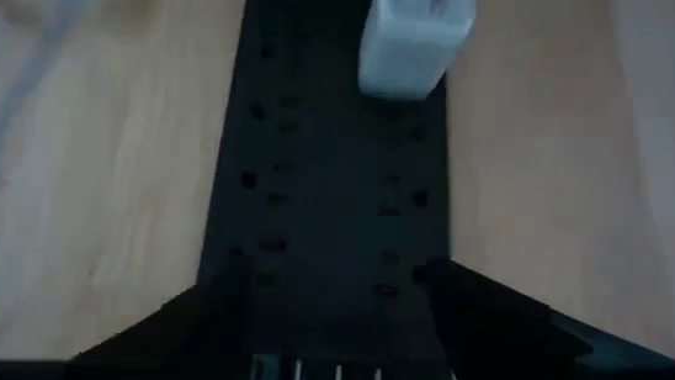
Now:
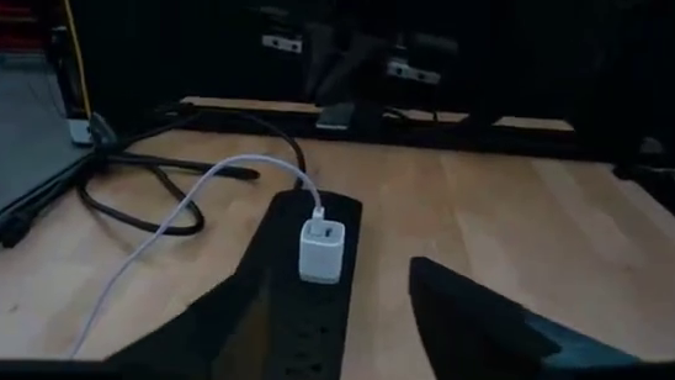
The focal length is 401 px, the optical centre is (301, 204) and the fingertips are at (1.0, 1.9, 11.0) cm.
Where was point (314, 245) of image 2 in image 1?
[406, 36]
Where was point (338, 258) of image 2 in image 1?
[449, 58]
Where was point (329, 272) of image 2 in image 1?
[421, 80]
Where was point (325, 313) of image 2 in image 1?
[414, 162]
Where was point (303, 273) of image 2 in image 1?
[372, 81]
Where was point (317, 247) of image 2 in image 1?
[412, 40]
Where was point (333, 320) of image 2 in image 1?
[428, 173]
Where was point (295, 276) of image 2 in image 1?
[351, 88]
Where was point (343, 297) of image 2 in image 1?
[438, 126]
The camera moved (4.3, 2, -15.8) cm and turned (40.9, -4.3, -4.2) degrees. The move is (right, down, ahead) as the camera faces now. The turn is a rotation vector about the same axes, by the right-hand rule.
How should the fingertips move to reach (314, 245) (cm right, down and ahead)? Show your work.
Match in image 1: (406, 36)
Lens distortion: small
Without the rotation = (406, 36) rotated by (-40.9, 4.3, 4.2) degrees = (438, 345)
Parallax in x = 438 - 314 = 124 px
Pixels from centre = 438 - 301 = 137 px
Depth = (focal length * move right - pixels from centre * move ahead) / parallax = (401 * 4.3 - 137 * (-15.8)) / 124 = (1724.3 - (-2164.6)) / 124 = 3888.9 / 124 = 31.4 cm
Right of the camera = (x - centre x) * depth / focal length = (314 - 301) * 31.4 / 401 = 1.0 cm
Down from the camera = (y - centre y) * depth / focal length = (245 - 204) * 31.4 / 401 = 3.2 cm
Offset = (right, down, depth) - fingertips = (1.0, 3.2, 31.4) - (1.0, 1.9, 11.0) = (0.0, 1.3, 20.4) cm
Between the fingers? no
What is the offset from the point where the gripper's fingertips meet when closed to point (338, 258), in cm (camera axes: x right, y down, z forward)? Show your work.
Match in image 1: (449, 58)
Lens distortion: small
Without the rotation = (449, 58) rotated by (-40.9, 4.3, 4.2) degrees = (488, 371)
Parallax in x = 488 - 338 = 150 px
Pixels from centre = 488 - 301 = 187 px
Depth = (focal length * move right - pixels from centre * move ahead) / parallax = (401 * 4.3 - 187 * (-15.8)) / 150 = (1724.3 - (-2954.6)) / 150 = 4678.9 / 150 = 31.2 cm
Right of the camera = (x - centre x) * depth / focal length = (338 - 301) * 31.2 / 401 = 2.9 cm
Down from the camera = (y - centre y) * depth / focal length = (258 - 204) * 31.2 / 401 = 4.2 cm
Offset = (right, down, depth) - fingertips = (2.9, 4.2, 31.2) - (1.0, 1.9, 11.0) = (1.9, 2.3, 20.2) cm
Between the fingers? no
